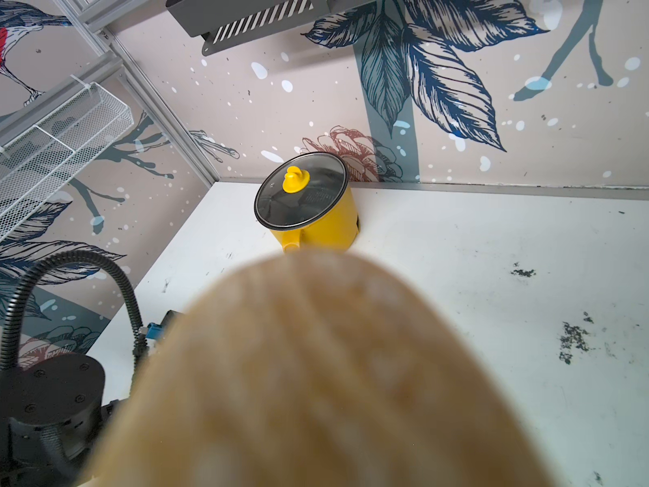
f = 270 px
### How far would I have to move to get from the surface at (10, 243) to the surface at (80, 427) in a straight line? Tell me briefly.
55.3 cm

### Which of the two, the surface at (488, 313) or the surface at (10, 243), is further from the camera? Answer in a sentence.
The more distant is the surface at (10, 243).

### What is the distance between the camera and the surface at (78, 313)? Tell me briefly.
63.5 cm.

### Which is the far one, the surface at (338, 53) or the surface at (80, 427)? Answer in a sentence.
The surface at (338, 53) is further away.

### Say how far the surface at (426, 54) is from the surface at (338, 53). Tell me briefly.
About 14.0 cm.

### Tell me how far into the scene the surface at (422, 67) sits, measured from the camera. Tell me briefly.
Approximately 42.2 cm.

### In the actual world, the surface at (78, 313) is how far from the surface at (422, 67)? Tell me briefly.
Best guess: 86.7 cm.

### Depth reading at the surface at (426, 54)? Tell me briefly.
Depth: 40.5 cm.

